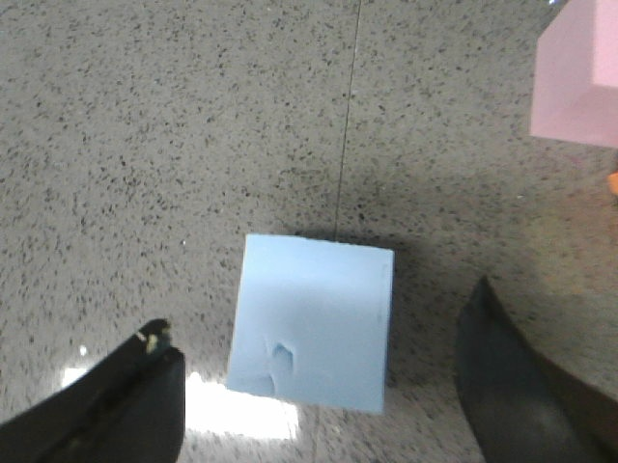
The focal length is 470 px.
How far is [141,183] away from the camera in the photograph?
0.257 m

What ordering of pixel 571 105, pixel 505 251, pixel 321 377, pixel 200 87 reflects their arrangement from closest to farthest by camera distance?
pixel 321 377, pixel 571 105, pixel 505 251, pixel 200 87

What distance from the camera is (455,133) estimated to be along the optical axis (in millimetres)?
262

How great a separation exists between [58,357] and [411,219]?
0.192 meters

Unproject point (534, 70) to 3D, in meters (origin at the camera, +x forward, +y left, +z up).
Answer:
(0.269, -0.128, 0.084)

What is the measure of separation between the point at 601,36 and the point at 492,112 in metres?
0.066

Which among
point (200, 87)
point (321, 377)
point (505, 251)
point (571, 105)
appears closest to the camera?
point (321, 377)

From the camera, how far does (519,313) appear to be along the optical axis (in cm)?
24.1

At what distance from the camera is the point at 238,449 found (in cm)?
23.1

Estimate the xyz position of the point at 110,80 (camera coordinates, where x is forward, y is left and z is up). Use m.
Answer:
(0.270, 0.110, 0.079)

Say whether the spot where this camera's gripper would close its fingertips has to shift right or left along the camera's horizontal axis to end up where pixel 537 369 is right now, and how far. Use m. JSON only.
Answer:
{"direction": "right", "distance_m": 0.038}

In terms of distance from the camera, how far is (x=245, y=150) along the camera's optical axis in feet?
0.856

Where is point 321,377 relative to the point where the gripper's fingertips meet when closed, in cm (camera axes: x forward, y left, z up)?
(6.3, -0.3, -2.7)

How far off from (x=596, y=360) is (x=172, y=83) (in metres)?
0.265

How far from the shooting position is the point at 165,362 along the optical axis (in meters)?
0.104

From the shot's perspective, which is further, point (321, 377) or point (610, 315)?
point (610, 315)

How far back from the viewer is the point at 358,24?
0.276 metres

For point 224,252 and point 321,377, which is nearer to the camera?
point 321,377

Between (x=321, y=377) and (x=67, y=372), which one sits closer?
(x=321, y=377)

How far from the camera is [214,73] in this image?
0.271 m

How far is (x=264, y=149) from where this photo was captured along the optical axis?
0.261 meters

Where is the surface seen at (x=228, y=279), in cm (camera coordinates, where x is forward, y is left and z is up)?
(24.7, 4.0, -3.1)

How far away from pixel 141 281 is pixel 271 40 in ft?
0.501

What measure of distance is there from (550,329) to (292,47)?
20.4 cm

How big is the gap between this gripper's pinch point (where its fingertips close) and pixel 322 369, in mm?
68

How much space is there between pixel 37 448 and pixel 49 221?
21.4 centimetres

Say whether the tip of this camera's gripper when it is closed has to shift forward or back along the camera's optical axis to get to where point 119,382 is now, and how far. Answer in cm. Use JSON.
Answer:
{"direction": "back", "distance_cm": 3.1}
